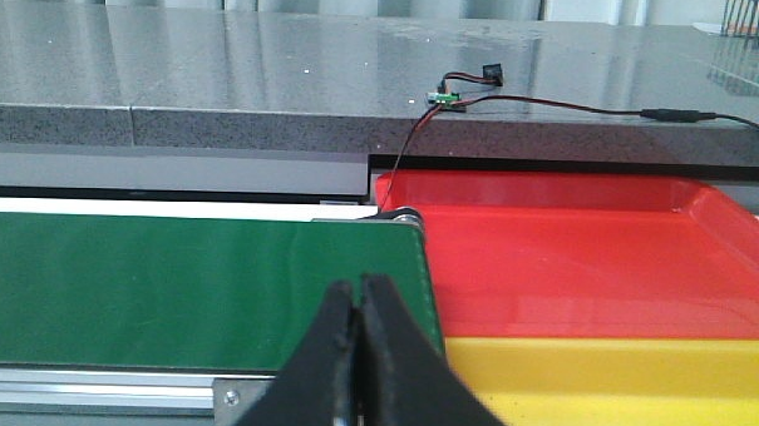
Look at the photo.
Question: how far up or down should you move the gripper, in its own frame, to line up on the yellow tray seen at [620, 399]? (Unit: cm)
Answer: Down by 19.2 cm

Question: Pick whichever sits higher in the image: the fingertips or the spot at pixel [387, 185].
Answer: The spot at pixel [387, 185]

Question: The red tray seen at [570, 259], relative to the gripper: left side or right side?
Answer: Right

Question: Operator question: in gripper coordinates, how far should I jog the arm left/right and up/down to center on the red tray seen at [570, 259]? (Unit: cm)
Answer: Right by 17.5 cm and down by 19.1 cm

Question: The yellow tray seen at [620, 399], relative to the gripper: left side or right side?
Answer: Right

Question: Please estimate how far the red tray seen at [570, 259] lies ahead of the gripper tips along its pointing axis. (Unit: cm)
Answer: ~36.1 cm

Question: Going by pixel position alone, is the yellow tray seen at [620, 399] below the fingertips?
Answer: Yes

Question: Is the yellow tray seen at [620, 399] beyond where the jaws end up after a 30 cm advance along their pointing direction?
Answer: No

